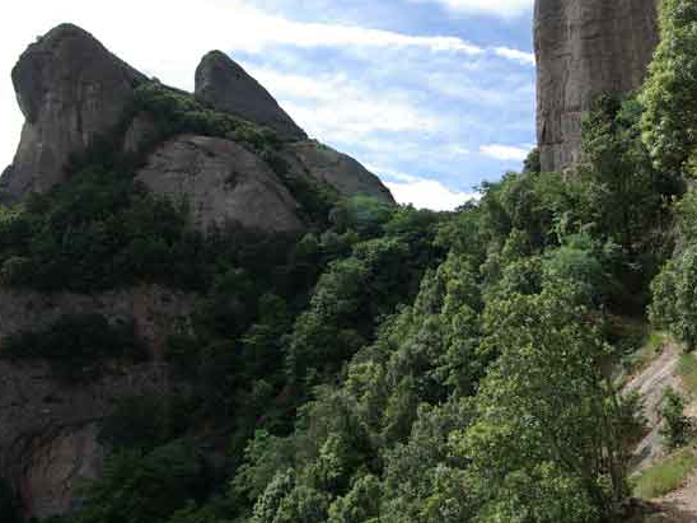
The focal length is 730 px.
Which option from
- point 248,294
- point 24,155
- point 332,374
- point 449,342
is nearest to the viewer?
point 449,342

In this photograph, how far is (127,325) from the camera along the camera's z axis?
4587cm

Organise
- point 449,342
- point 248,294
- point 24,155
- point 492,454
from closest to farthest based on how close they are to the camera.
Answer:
point 492,454 → point 449,342 → point 248,294 → point 24,155

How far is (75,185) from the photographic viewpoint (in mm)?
52212

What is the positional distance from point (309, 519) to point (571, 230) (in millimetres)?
13386

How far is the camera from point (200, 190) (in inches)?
2039

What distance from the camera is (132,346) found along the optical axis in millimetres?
45170

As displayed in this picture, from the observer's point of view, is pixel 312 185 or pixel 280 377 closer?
pixel 280 377

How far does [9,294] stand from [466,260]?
94.3 ft

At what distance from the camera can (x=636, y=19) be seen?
3033cm

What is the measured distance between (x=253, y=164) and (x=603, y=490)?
145 ft

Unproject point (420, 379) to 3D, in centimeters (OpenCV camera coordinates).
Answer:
(245, 402, 2484)

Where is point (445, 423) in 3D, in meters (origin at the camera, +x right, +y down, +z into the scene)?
(2.55, 4.22, 19.09)

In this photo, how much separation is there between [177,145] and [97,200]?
23.7 ft

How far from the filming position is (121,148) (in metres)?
54.8

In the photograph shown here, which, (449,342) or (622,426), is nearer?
(622,426)

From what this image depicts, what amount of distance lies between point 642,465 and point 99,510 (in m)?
26.9

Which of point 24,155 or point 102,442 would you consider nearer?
point 102,442

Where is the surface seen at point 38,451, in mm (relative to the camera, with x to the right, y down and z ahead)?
(-17252, 10577, 42420)

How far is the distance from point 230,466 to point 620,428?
91.7ft

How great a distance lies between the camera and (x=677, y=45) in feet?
32.1

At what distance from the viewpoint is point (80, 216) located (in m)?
49.5

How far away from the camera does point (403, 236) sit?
46.4 m
